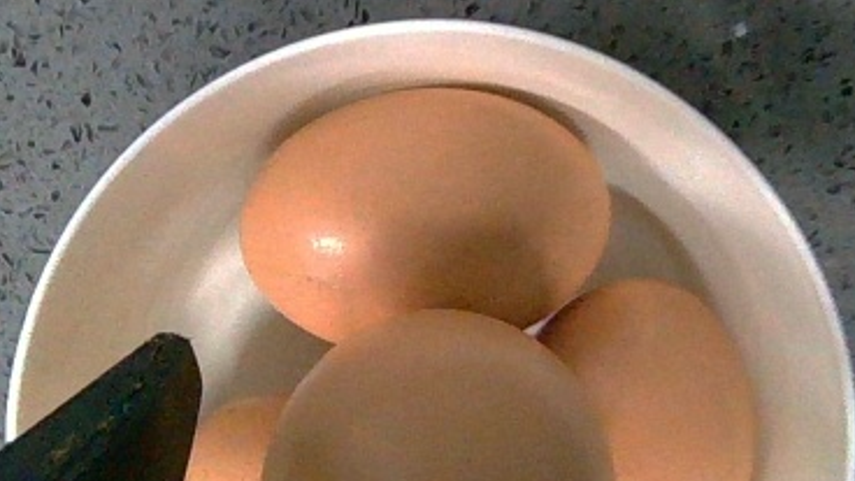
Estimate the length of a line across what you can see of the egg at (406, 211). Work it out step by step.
Actual span ≈ 5.8 cm
Edge pixels: (239, 224), (610, 197)
Span in pixels = sqrt((610 - 239)^2 + (224 - 197)^2) = 372 px
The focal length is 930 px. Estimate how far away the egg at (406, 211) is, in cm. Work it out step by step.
Distance from the camera = focal length * actual span / span in pixels = 930 * 5.8 / 372 = 14.5 cm
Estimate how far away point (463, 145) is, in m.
0.137
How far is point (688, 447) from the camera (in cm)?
13.5
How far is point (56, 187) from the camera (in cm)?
17.4
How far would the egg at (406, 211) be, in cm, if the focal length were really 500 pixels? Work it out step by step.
Distance from the camera = focal length * actual span / span in pixels = 500 * 5.8 / 372 = 7.8 cm
